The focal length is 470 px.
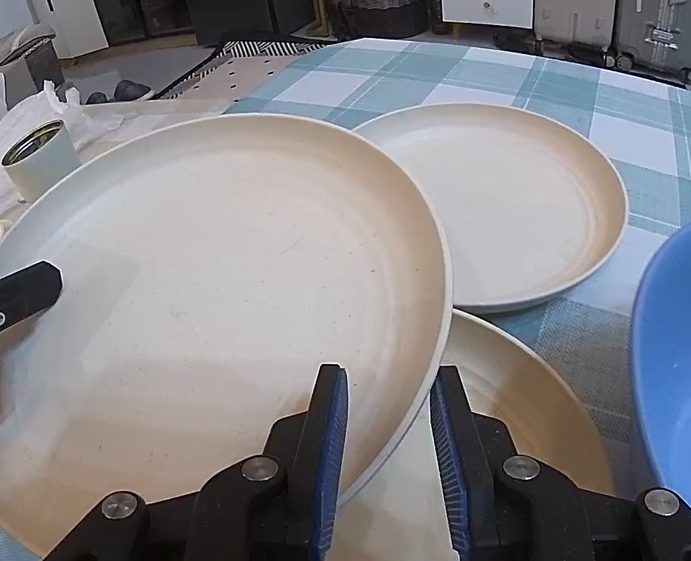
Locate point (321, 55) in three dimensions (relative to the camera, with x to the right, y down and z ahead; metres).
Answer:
(-0.036, -0.293, 0.559)

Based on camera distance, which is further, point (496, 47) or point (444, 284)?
point (496, 47)

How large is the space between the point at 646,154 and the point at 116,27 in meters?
3.350

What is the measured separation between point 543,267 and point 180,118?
2.182 ft

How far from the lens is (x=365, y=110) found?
0.436m

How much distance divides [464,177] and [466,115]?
0.230 ft

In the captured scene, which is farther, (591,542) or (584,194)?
(584,194)

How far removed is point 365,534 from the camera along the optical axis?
0.171m

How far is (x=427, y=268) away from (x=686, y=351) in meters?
0.126

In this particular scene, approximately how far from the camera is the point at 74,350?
174mm

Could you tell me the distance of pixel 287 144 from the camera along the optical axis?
0.215 metres

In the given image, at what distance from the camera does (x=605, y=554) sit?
59 millimetres

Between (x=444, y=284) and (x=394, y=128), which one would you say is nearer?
(x=444, y=284)

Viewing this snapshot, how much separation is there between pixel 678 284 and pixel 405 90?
1.221 ft

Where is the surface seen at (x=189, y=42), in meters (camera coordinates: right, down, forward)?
(-0.957, -1.395, 2.412)

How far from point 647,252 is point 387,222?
0.636ft

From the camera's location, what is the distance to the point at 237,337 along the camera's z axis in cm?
17.2

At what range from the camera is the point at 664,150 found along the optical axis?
32.8 cm

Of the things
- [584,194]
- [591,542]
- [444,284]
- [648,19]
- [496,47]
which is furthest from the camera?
[496,47]

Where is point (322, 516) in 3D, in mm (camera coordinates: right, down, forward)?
(-4, 39, 71)

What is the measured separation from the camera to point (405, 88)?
0.457 metres

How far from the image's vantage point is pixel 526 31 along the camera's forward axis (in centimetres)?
165.0

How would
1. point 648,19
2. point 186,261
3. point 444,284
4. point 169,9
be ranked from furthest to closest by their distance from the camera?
point 169,9 > point 648,19 > point 186,261 > point 444,284
